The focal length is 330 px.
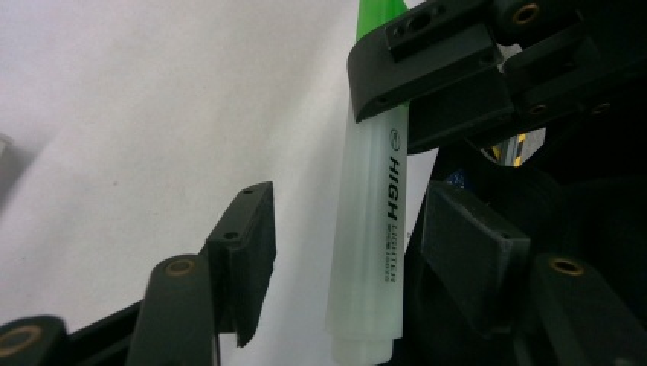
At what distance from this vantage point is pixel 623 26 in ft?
0.252

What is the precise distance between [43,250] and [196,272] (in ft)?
0.264

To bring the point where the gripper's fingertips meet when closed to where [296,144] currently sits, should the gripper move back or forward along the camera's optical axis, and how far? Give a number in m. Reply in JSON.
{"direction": "forward", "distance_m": 0.058}

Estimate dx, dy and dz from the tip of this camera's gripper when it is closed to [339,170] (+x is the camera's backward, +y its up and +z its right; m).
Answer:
(-0.068, 0.015, -0.001)

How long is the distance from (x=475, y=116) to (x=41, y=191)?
14.8 cm

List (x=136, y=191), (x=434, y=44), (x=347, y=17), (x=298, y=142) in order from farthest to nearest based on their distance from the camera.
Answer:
(x=347, y=17) > (x=298, y=142) > (x=136, y=191) > (x=434, y=44)

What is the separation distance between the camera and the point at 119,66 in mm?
139

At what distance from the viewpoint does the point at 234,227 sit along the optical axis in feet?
0.297

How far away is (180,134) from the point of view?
14.6cm

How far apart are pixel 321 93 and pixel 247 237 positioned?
117 mm

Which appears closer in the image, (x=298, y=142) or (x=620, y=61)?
(x=620, y=61)

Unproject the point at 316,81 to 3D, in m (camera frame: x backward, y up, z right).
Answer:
(-0.184, 0.057, -0.004)

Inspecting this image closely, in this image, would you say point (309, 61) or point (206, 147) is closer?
point (206, 147)

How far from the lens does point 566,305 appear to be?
0.210 feet

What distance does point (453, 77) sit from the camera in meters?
0.069

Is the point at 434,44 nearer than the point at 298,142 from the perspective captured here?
Yes

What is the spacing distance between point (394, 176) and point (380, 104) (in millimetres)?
18

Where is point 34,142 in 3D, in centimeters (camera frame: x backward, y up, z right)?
(-12.1, 1.5, -10.7)

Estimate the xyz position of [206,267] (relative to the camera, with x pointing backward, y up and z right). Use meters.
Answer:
(-0.080, -0.020, -0.028)

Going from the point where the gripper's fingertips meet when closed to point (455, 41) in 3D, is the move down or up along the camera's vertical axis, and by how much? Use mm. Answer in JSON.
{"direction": "up", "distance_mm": 36}

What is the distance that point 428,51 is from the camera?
6.9cm

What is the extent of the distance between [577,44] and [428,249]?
0.071m

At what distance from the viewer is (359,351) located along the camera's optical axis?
72 mm

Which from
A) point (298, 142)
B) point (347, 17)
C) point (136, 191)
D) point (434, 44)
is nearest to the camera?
point (434, 44)

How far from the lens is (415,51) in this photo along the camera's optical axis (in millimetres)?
70

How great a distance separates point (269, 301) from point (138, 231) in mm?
64

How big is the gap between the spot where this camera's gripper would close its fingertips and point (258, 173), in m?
0.063
